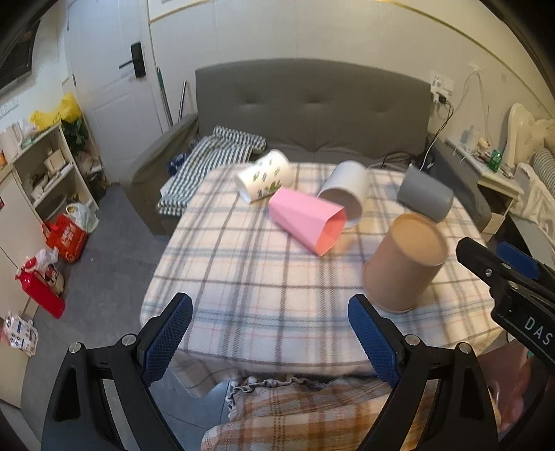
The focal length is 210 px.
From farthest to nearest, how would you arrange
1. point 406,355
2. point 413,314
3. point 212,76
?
point 212,76
point 413,314
point 406,355

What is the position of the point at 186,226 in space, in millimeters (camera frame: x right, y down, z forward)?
(-133, -18, 323)

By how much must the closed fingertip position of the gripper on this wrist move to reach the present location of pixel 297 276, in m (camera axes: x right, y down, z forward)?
(0.033, 0.012, 0.123)

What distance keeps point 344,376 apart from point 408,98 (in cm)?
106.5

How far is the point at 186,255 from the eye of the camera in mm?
283

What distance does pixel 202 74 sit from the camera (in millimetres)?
768

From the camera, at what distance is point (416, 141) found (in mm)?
770

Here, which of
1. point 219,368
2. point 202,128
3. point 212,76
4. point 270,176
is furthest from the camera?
point 202,128

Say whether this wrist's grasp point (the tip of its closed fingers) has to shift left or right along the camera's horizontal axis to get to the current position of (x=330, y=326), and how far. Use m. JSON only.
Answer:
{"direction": "right", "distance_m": 0.064}

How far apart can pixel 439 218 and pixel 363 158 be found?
0.68m

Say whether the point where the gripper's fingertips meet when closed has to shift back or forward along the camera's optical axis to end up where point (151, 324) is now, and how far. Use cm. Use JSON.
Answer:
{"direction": "back", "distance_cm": 5.6}

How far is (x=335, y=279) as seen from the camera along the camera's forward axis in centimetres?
24.8

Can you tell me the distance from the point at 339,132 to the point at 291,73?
0.34m

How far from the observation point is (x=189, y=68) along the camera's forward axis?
31.47 inches

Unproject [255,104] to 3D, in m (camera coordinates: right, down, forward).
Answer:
(-0.065, -0.609, 0.839)

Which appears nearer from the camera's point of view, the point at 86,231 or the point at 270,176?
the point at 270,176

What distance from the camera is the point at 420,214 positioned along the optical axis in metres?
0.32

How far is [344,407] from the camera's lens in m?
0.13

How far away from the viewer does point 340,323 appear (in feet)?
0.69

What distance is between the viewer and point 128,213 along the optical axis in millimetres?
1195

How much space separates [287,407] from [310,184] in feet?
1.16

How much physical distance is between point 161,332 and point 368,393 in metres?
0.19

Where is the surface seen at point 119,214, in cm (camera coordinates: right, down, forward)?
(-103.9, -16.0, 120.6)

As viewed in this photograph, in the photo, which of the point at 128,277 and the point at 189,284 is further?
the point at 128,277

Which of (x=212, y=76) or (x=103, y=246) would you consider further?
(x=103, y=246)

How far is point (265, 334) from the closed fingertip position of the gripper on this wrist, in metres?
0.10

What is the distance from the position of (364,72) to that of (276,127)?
19.38 inches
